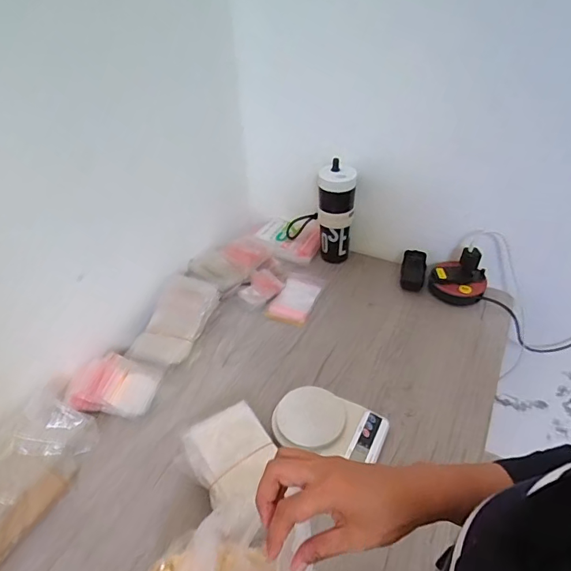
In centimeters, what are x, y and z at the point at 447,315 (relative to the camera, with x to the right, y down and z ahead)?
(34.7, 6.5, 95.6)

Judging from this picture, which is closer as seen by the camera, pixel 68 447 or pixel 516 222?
pixel 68 447

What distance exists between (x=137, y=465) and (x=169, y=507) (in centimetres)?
9.6

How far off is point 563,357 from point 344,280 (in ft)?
1.84

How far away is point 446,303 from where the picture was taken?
38.26 inches

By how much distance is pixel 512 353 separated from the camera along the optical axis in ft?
3.69

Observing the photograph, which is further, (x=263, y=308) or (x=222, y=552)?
(x=263, y=308)

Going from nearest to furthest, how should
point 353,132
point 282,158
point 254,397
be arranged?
1. point 254,397
2. point 353,132
3. point 282,158

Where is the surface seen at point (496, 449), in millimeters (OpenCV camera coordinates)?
(623, 485, 1324)

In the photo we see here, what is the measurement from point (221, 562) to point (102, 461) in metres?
0.31

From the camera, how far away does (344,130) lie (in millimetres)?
941

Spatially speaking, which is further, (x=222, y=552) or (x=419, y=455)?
(x=419, y=455)

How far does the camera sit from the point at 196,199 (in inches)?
49.47

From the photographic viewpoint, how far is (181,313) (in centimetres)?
91.0

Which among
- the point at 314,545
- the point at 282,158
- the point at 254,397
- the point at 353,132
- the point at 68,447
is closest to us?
the point at 314,545

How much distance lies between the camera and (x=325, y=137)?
1.00m

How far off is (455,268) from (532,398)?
0.50m

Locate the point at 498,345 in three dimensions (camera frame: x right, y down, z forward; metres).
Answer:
(0.436, 0.122, 0.917)

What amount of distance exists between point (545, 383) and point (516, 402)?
11.5 centimetres

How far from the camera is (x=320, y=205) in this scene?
39.68 inches

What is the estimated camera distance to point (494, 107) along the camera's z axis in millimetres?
687

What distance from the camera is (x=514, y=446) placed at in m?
1.30

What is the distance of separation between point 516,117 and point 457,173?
17.6cm
